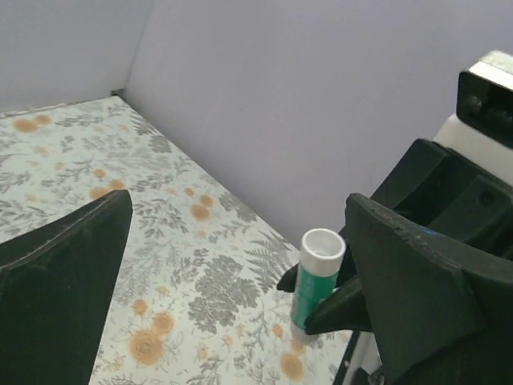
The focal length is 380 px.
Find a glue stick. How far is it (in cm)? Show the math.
Position in the image: (322, 247)
Endpoints: (296, 281), (334, 289)
Span in the image = √((334 - 296)² + (289 - 281)²) = 39 px
True span ≈ 1.9 cm
Depth = focal length × true span / span in the image = 380 × 1.9 / 39 = 18.5 cm
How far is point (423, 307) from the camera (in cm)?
8.5
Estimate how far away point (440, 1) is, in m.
0.577
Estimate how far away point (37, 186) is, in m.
0.605
